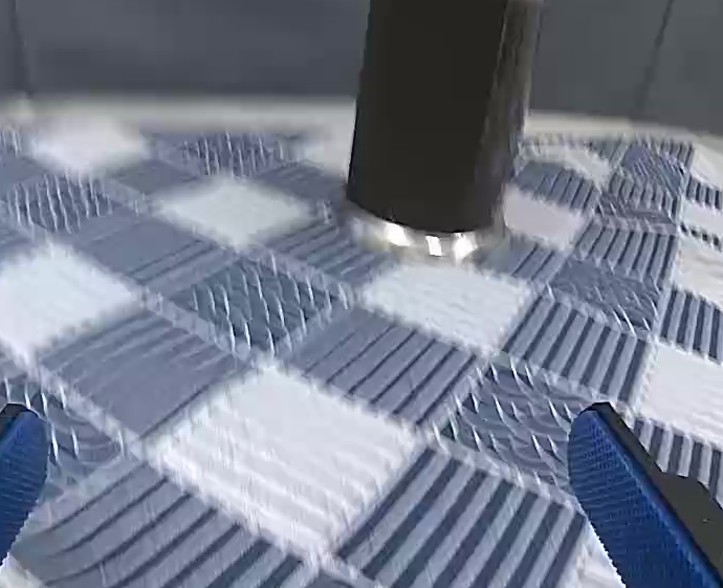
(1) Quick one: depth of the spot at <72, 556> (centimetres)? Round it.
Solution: 18 centimetres.
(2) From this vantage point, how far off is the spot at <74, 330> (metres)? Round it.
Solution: The camera is 0.27 metres from the spot at <74, 330>.
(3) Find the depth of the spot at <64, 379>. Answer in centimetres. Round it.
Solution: 24 centimetres.
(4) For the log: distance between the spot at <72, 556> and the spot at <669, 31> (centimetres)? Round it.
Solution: My estimate is 78 centimetres.
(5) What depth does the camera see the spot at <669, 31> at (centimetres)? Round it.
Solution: Approximately 67 centimetres.
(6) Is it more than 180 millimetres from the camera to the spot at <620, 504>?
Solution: No
